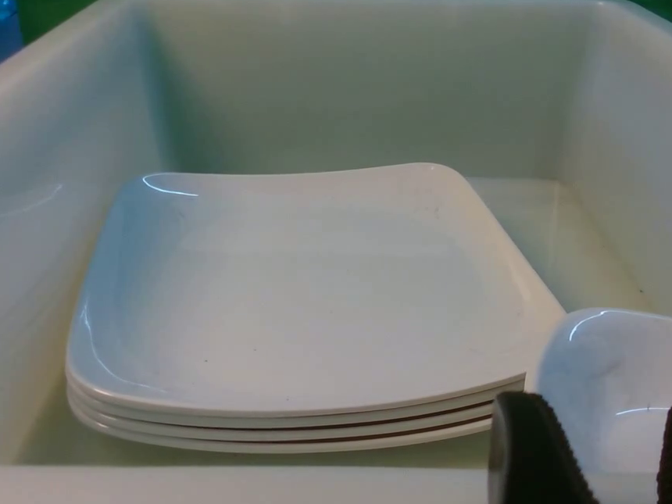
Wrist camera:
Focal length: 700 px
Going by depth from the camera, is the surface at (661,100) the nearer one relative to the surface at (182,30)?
Yep.
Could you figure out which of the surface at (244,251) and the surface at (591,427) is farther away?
surface at (244,251)
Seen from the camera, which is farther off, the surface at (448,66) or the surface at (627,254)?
surface at (448,66)
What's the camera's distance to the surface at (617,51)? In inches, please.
19.3
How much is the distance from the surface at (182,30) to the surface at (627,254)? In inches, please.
13.9
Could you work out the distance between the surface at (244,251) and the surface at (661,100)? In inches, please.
10.5
